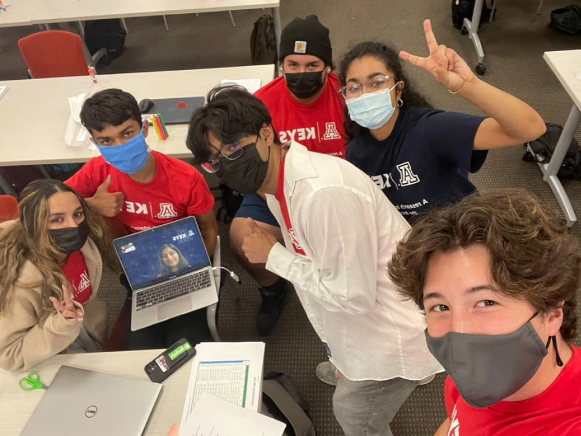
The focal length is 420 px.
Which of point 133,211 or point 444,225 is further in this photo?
point 133,211

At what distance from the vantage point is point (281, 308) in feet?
7.86

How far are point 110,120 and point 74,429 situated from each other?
1155 millimetres

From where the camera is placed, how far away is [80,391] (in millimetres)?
1357

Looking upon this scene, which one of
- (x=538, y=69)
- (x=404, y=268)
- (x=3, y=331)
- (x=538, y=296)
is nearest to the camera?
(x=538, y=296)

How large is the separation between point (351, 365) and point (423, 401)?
0.81 meters

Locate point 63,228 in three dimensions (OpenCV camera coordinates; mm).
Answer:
(-867, 41, 1605)

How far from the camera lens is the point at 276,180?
1.42m

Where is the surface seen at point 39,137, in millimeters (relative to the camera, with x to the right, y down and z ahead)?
(-1439, -462, 2404)

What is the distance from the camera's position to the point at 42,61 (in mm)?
2962

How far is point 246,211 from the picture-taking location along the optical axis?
2184mm

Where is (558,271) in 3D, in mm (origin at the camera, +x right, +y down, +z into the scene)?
(534, 107, 827)

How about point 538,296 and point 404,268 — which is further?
point 404,268

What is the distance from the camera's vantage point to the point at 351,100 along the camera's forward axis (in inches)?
64.0

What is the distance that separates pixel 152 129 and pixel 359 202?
5.36 feet

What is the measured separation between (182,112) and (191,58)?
7.28 feet

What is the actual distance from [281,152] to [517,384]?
95 cm

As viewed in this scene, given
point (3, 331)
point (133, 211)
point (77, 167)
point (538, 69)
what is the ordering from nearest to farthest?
point (3, 331) → point (133, 211) → point (77, 167) → point (538, 69)

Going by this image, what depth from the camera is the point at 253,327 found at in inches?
93.2

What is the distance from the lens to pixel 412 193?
1.68 m

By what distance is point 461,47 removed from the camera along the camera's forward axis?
13.0 ft

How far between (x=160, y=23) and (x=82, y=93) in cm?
265
